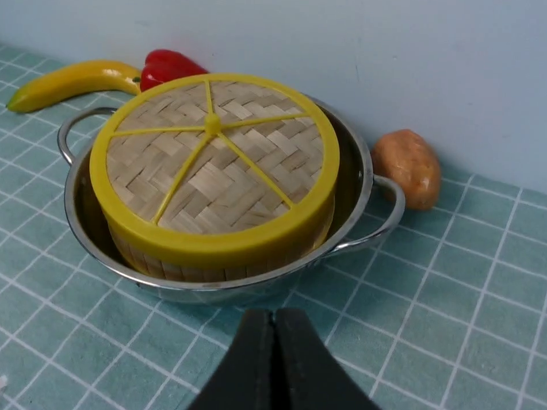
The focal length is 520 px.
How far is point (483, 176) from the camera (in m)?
0.536
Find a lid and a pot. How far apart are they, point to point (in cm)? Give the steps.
Lid: at (214, 163), depth ≈ 43.2 cm
Pot: at (237, 291), depth ≈ 39.3 cm
Difference in the image plane ≈ 10.2 cm
Depth difference = 43.2 - 39.3 = 3.9 cm
Distance = √(difference in the image plane² + depth difference²) = √(10.2² + 3.9²) = 10.9 cm
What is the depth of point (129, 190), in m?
0.434
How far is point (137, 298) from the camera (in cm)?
47.0
